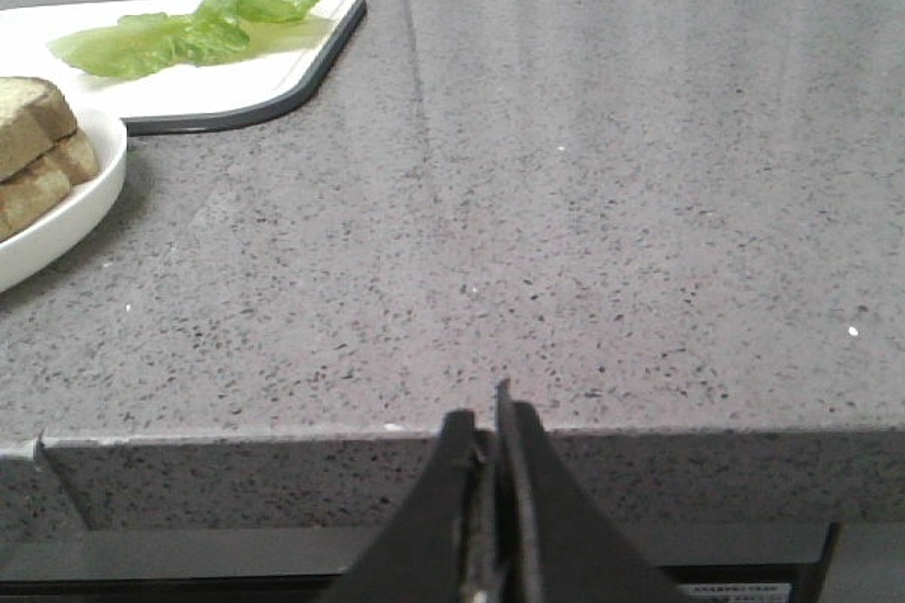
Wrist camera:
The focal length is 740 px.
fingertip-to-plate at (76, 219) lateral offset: 5.9 in to the left.
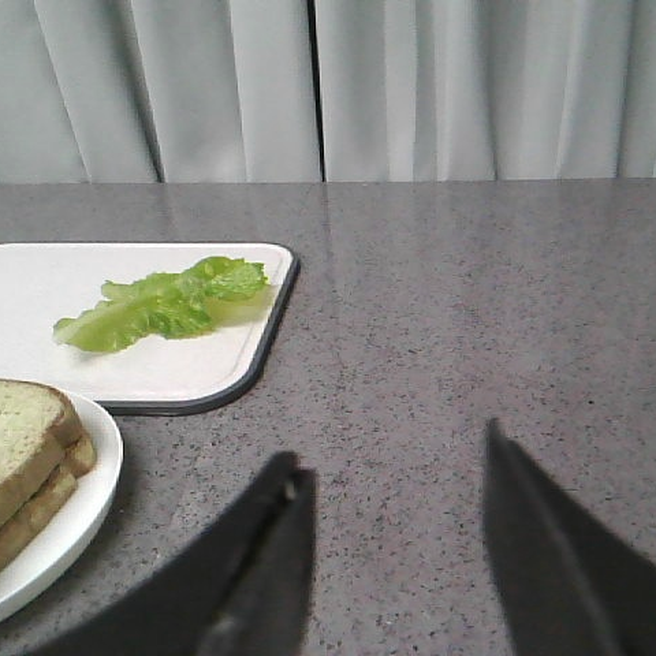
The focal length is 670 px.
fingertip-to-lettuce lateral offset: 6.8 in to the left.
